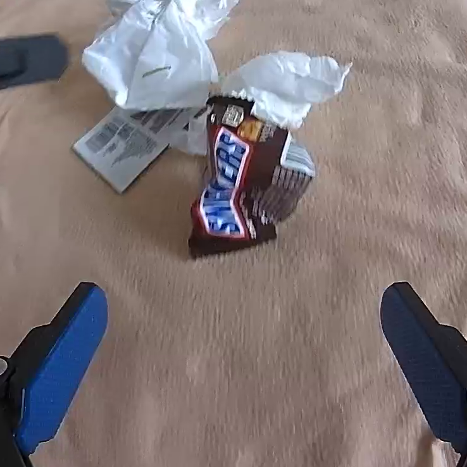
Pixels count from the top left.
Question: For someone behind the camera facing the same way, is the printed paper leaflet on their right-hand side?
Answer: no

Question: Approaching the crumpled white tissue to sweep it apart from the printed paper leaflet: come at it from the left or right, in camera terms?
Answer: left

